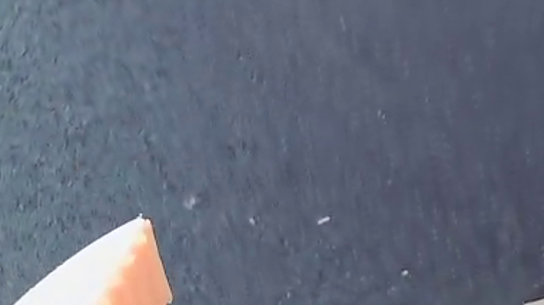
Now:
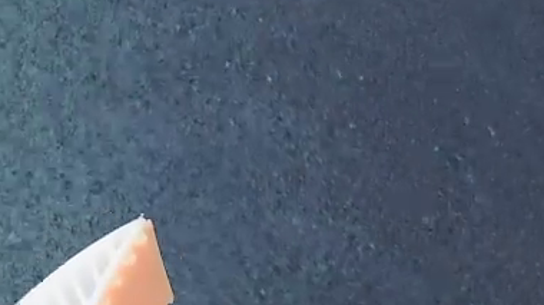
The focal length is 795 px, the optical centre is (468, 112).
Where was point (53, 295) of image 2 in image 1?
on the gripper
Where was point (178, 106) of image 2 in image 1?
out of view
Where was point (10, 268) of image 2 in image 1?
out of view
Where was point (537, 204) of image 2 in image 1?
out of view
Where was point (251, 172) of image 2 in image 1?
out of view
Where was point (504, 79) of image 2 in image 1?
out of view
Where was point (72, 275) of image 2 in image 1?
on the gripper
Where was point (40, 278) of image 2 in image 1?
out of view
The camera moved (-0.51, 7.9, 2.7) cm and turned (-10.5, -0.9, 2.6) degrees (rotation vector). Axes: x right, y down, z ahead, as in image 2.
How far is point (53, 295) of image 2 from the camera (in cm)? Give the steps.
In image 1: it moves with the camera, so can't triangulate
Estimated depth ≈ 9.9 cm
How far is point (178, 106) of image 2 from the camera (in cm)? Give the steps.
In image 1: out of view, so can't triangulate
Estimated depth ≈ 23.1 cm
